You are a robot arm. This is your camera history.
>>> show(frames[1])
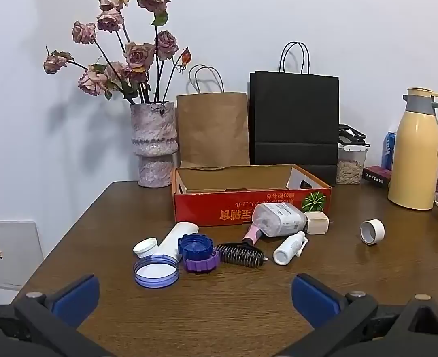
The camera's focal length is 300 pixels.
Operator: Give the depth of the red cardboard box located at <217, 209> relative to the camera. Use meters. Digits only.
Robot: 0.59
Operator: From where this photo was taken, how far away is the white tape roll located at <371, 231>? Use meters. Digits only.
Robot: 0.50
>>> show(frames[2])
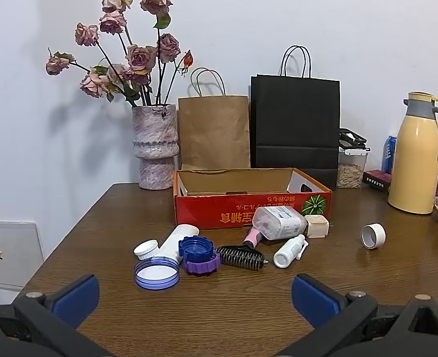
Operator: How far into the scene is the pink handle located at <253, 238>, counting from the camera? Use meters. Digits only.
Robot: 0.52
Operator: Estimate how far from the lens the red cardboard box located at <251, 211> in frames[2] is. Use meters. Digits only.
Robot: 0.60
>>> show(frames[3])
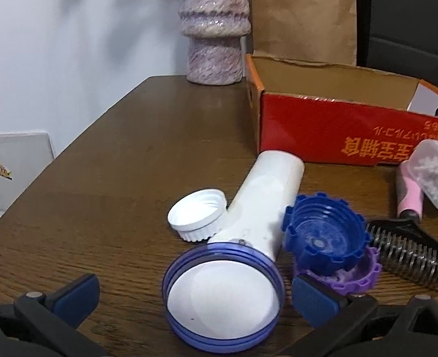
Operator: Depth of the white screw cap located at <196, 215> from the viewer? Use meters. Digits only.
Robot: 0.20
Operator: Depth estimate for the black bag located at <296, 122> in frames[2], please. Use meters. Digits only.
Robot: 0.84
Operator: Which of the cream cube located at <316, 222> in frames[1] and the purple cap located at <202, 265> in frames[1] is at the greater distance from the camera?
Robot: cream cube
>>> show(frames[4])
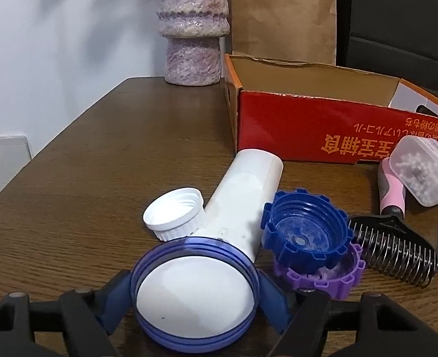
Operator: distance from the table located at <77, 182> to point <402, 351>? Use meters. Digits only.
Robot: 0.27
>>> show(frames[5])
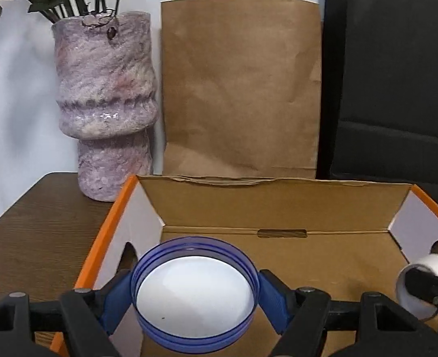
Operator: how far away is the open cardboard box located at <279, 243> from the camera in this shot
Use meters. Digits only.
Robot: 0.32
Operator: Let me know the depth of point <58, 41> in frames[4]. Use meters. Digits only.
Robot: 0.61
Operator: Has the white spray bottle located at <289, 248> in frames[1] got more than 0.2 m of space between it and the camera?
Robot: yep
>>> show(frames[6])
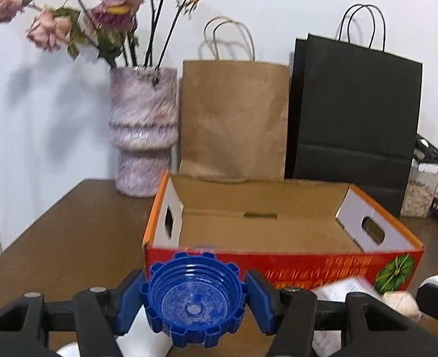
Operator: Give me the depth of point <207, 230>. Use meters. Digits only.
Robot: 0.46
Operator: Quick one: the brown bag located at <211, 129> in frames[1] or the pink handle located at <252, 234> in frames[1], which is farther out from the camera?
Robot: brown bag
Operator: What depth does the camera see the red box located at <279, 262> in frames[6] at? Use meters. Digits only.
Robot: 0.29
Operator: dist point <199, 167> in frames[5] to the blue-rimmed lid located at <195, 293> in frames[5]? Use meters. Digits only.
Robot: 0.28
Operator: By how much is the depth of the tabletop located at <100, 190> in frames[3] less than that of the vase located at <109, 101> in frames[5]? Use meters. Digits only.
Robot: 0.06
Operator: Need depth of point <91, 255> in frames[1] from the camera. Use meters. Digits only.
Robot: 0.48
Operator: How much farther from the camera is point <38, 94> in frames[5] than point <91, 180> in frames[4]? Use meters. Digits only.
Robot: 0.18
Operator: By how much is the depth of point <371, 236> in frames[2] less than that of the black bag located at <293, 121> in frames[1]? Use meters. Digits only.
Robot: 0.33
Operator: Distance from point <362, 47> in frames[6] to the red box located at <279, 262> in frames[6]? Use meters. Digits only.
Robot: 0.43
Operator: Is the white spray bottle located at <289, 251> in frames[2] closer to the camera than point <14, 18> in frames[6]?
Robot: yep
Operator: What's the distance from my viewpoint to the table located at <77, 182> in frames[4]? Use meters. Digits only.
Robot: 0.26
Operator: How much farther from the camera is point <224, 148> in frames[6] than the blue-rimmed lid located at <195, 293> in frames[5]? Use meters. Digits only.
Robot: 0.44
